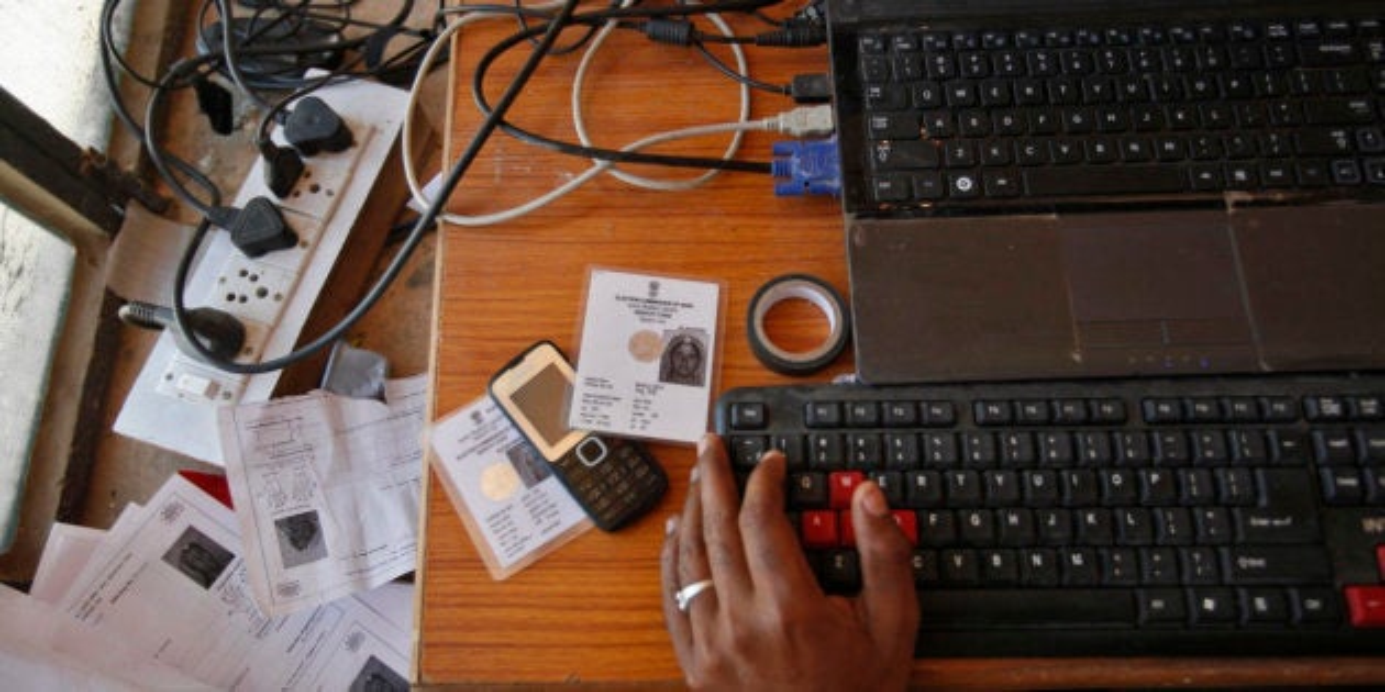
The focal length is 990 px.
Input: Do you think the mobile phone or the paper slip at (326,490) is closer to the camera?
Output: mobile phone
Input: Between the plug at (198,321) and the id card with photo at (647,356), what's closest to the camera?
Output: id card with photo
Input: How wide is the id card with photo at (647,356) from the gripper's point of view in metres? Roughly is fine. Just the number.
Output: 0.07
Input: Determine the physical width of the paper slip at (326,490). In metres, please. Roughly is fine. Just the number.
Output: 0.13
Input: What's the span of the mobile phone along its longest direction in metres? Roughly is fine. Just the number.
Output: 0.10
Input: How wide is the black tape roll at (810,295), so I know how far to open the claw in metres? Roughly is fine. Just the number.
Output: 0.05
